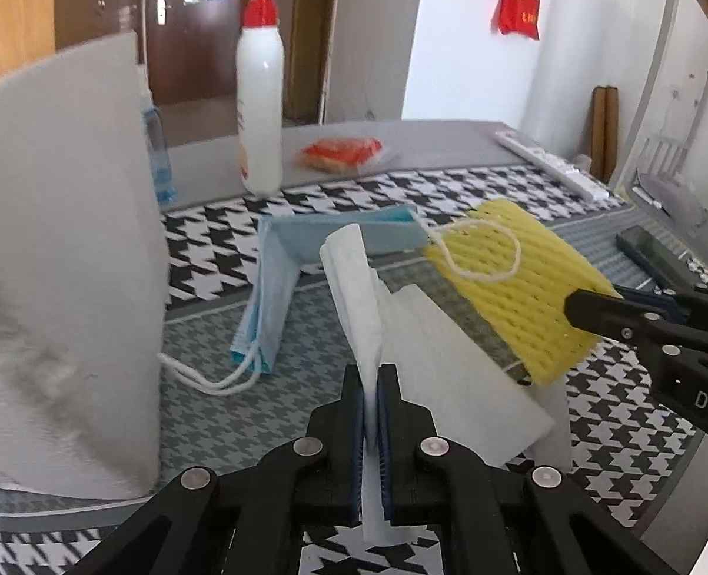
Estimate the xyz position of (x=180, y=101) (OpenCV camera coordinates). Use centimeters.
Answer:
(-176.0, -185.1, 299.7)

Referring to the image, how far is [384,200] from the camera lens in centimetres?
32.3

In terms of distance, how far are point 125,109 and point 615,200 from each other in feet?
1.828

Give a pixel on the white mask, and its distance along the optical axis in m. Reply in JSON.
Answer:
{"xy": [366, 308], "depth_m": 0.123}

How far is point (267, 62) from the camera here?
0.762 feet

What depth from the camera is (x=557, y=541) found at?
45mm

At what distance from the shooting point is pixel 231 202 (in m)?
0.301

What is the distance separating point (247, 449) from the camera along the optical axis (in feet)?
0.499

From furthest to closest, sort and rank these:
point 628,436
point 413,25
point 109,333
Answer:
point 413,25 > point 628,436 > point 109,333

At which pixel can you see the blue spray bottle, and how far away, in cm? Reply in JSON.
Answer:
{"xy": [158, 155], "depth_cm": 27.3}

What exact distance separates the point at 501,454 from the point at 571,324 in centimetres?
7.1

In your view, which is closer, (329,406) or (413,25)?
(329,406)

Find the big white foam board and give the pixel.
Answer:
(25,272)

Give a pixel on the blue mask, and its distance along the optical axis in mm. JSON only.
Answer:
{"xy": [272, 296], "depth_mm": 196}

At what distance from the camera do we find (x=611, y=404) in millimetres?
177

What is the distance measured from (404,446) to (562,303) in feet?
0.393

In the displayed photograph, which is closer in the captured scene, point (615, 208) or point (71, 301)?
point (71, 301)

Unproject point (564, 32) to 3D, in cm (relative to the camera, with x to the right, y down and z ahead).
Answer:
(103.4, -127.5, 124.1)

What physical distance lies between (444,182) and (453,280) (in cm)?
19.9

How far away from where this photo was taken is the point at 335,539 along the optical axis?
12.6 cm

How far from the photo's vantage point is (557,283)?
15.9 centimetres

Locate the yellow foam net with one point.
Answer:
(519, 284)
